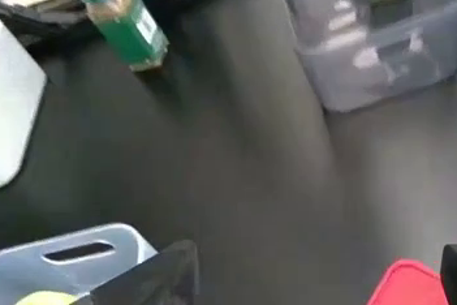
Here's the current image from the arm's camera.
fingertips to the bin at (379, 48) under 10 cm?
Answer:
No.
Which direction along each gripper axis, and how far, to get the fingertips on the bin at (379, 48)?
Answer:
6.2 cm to the right, 4.2 cm up and 24.0 cm forward.
